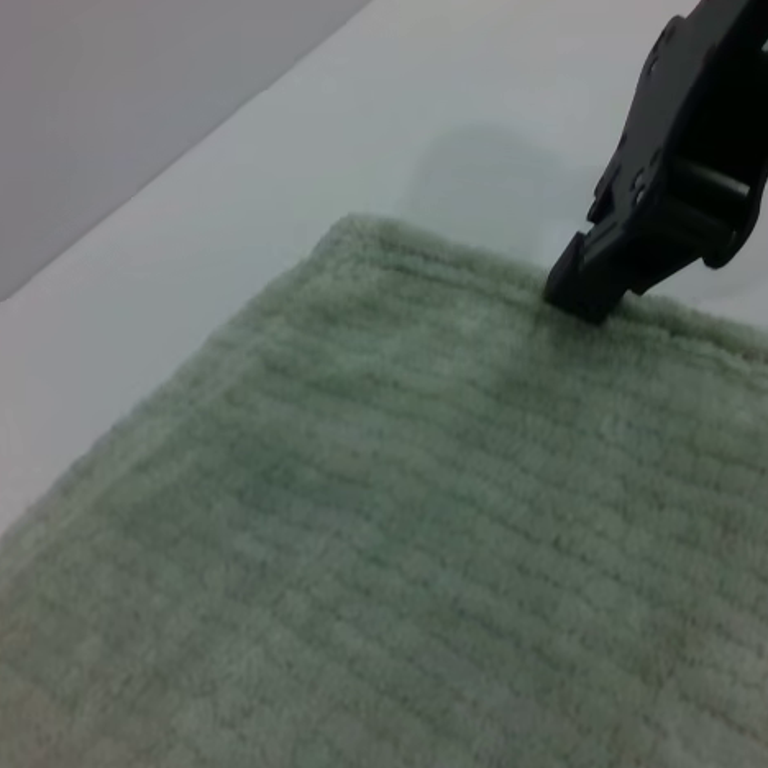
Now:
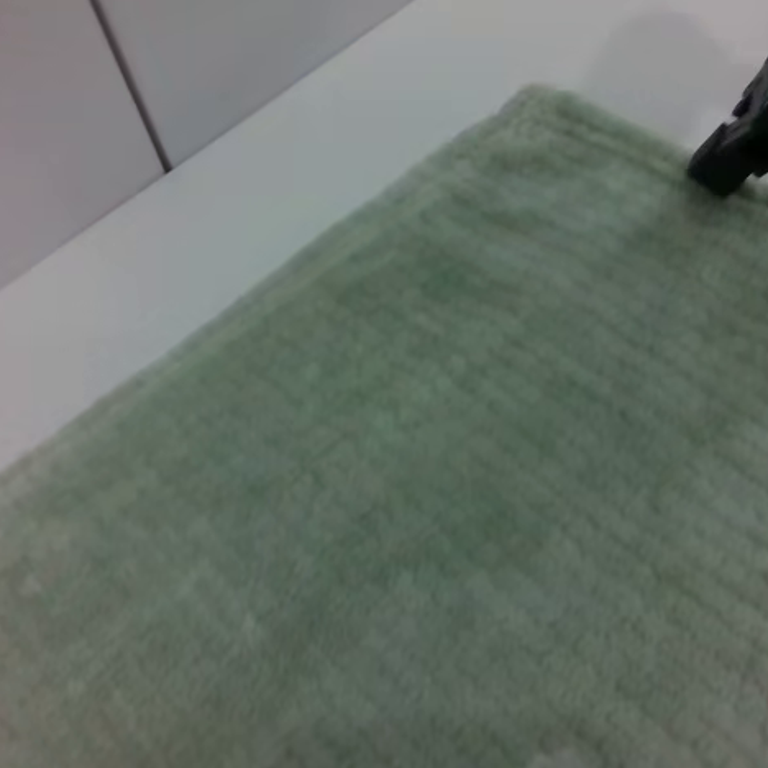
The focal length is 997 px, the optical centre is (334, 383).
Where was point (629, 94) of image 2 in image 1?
[464, 214]
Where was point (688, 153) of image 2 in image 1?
[544, 275]
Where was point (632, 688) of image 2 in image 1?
out of view
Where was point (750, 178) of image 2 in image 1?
[628, 295]
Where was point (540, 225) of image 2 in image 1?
[383, 389]
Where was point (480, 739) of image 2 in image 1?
out of view
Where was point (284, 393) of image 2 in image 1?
[50, 690]
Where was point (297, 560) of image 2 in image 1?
out of view
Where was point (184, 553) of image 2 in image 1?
out of view
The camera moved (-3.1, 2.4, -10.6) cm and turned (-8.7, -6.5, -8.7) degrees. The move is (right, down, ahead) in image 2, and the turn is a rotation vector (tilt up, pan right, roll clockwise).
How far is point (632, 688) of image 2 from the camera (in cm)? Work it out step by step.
Same point in image 1: out of view, so can't triangulate
Depth: about 28.5 cm
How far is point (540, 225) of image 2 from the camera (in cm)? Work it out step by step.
Same point in image 1: (383, 389)
Lens distortion: small
With the camera's turn undone = (383, 389) rotated by (8.7, 6.5, 8.7) degrees = (509, 252)
Disparity in x = 509 - 540 = -31 px
Pixels from centre = 509 - 334 = 175 px
Depth = (focal length * move right - pixels from centre * move ahead) / disparity = (997 * (-3.1) - 175 * (-10.6)) / (-31) = (-3090.7 - (-1855)) / (-31) = -1235.7 / (-31) = 39.9 cm
